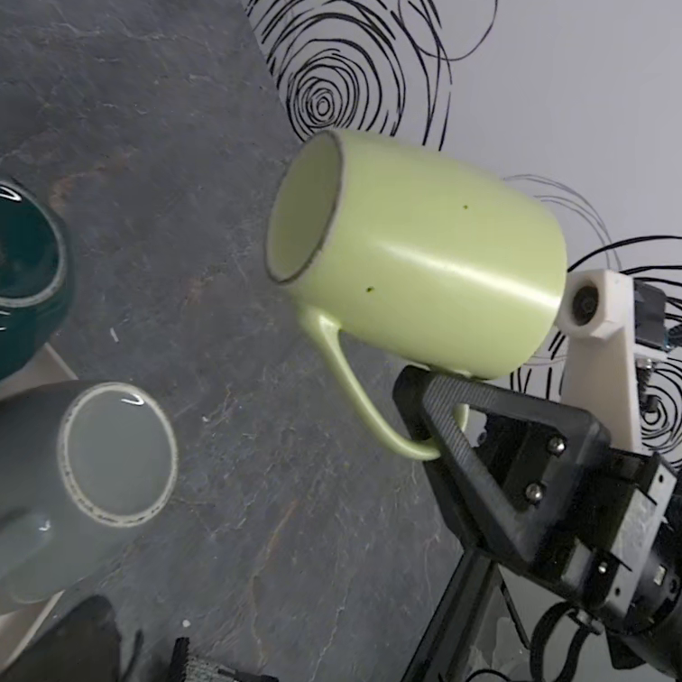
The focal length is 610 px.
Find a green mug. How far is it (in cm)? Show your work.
Pixel: (414, 257)
Edge pixels: (291, 162), (511, 370)
Size in the image = sqrt((511 - 291)^2 + (370 - 162)^2) = 303 px
Real size: about 11.4 cm
Depth = focal length * real size / size in the image = 610 * 11.4 / 303 = 23.0 cm
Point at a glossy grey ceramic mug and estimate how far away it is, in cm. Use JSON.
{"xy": [65, 472], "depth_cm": 21.0}
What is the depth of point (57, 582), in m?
0.23
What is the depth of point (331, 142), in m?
0.22
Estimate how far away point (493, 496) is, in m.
0.25
